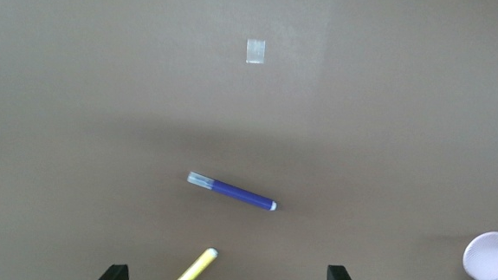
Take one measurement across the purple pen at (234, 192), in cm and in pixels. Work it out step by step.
Actual size ≈ 13.6 cm
Edges: (188, 176), (276, 207)
Size in the image = sqrt((276 - 188)^2 + (207 - 176)^2) = 93 px
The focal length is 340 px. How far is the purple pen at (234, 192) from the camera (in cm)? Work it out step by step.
Distance = focal length * actual size / size in the image = 340 * 13.6 / 93 = 49.7 cm
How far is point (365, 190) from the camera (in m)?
0.497
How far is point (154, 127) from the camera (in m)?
0.478
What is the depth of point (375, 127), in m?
0.478
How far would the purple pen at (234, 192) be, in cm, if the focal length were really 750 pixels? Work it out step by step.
Distance = focal length * actual size / size in the image = 750 * 13.6 / 93 = 109.7 cm
